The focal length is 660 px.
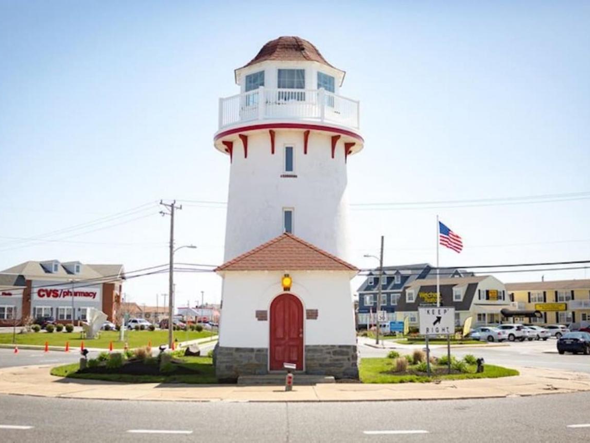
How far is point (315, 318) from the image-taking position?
21393mm

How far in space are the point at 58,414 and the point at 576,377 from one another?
55.8ft

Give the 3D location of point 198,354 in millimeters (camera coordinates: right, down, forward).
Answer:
(-4683, 6396, 31984)

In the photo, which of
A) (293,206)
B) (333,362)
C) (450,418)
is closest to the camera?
(450,418)

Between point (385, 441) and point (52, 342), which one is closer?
point (385, 441)

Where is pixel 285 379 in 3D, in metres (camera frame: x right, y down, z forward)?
(-0.28, 4.77, 20.03)

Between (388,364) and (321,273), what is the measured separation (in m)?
7.35

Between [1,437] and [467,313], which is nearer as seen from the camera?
[1,437]

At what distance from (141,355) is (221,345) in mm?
5602

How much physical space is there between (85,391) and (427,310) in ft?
36.8

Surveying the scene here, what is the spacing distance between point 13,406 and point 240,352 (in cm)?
769

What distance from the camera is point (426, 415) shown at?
13.8 metres

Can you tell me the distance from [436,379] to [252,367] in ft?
19.2

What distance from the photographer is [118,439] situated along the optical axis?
11044 millimetres

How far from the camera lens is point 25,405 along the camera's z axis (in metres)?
15.3

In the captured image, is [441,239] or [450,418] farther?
[441,239]

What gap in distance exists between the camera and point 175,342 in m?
48.3

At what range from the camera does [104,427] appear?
39.8 feet

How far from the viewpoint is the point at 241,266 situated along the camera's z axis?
843 inches

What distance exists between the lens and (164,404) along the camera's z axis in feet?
51.5

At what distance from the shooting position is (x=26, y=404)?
15.6 m

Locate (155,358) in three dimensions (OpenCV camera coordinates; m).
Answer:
(-5.22, 5.13, 24.78)

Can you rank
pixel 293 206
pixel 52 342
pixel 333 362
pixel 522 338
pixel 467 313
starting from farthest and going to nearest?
1. pixel 467 313
2. pixel 522 338
3. pixel 52 342
4. pixel 293 206
5. pixel 333 362
